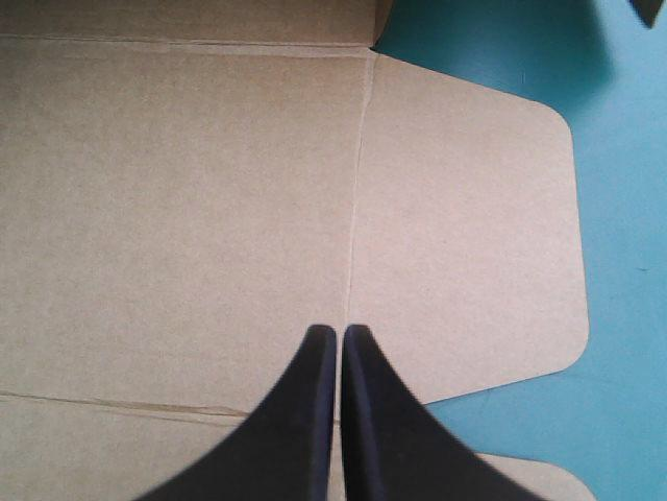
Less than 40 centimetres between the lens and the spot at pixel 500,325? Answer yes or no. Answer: yes
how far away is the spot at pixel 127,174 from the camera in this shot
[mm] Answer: 243 millimetres
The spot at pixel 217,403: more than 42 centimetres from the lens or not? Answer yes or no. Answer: no
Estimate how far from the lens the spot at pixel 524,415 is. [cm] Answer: 19.8 centimetres
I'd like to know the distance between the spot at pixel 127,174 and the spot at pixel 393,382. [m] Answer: 0.193 metres
